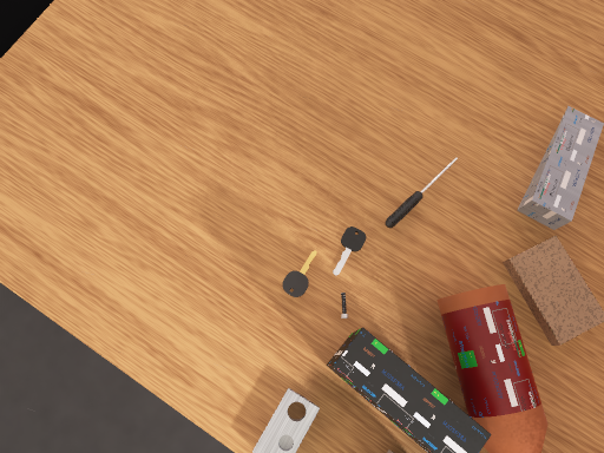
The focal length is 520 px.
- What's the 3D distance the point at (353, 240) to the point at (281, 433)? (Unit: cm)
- Approx. 21.1 cm.
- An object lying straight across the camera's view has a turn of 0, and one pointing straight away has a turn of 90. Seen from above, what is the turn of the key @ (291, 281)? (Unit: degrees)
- Approx. 58 deg.
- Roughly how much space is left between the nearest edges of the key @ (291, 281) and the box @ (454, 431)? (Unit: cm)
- Approx. 6.5 cm.
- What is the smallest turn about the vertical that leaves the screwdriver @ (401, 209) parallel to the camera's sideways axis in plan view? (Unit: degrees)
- Approx. 44 deg.
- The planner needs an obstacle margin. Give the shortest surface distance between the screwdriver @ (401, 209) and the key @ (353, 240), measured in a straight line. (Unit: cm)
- Approx. 2.4 cm.
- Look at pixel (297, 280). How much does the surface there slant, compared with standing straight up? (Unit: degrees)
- Approx. 89 deg.
